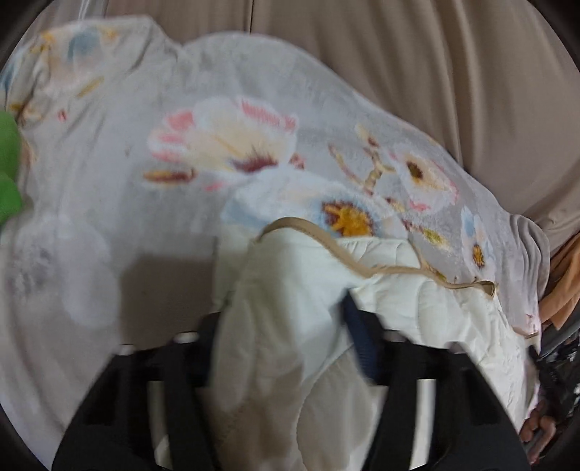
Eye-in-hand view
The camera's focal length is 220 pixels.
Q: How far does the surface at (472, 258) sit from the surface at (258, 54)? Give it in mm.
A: 524 mm
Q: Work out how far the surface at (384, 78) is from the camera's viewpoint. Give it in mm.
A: 331 mm
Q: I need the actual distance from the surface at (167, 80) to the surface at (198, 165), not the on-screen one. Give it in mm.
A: 197 mm
